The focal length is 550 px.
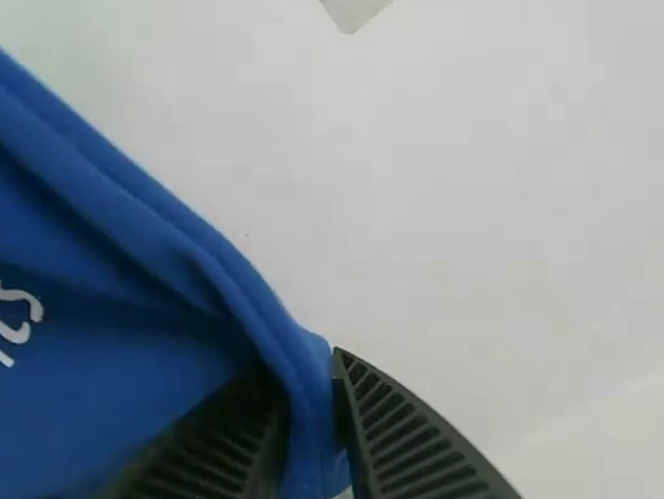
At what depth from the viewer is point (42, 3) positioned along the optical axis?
0.445 metres

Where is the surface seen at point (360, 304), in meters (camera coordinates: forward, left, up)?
(0.564, -0.030, -0.057)

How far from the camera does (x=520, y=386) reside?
1.939 feet

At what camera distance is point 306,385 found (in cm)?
11.7

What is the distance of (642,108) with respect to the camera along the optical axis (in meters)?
0.450

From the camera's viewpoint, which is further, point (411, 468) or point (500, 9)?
point (500, 9)

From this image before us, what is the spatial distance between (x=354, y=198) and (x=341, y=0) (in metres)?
0.167

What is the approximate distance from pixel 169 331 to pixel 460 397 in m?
0.516

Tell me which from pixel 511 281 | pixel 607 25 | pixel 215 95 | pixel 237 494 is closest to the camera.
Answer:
pixel 237 494

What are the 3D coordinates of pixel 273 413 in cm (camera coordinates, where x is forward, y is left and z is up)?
(10.4, 1.1, -3.1)

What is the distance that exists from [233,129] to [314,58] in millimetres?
96

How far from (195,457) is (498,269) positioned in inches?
19.14

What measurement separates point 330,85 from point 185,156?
0.147 metres

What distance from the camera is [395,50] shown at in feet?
1.485

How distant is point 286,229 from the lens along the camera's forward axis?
0.538 m

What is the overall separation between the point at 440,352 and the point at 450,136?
0.231 m

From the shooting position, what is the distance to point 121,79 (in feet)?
1.564

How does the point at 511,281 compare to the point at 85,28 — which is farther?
the point at 511,281

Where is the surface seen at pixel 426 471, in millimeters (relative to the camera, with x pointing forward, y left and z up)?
(87, -15, -35)

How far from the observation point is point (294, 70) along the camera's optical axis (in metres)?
0.467

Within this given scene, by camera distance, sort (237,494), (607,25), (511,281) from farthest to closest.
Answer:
1. (511,281)
2. (607,25)
3. (237,494)

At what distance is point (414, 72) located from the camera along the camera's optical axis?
458mm

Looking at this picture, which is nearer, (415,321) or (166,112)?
(166,112)
